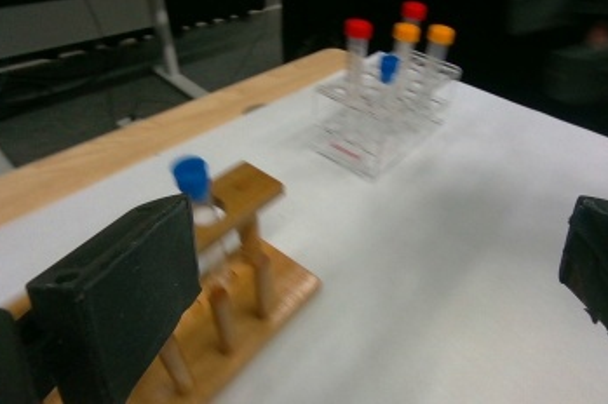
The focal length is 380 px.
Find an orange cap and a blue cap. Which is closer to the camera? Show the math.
Orange cap: pixel (406, 33), depth ≈ 35.8 cm
Blue cap: pixel (190, 166), depth ≈ 18.1 cm
Depths: 18.1 < 35.8
Closer: blue cap
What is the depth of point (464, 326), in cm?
26.6
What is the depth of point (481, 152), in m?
0.430
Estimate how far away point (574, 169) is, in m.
0.419
